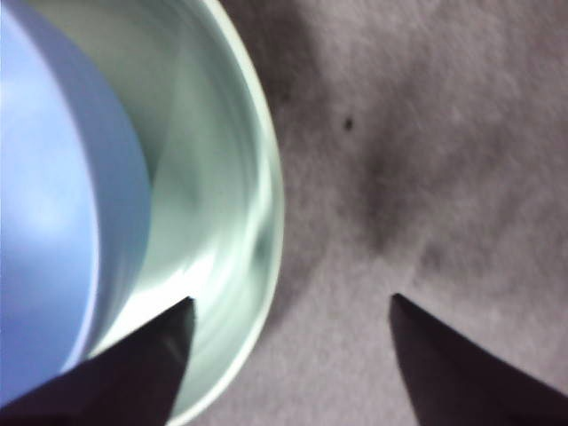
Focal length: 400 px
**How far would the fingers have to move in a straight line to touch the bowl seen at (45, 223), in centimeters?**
11.5 cm

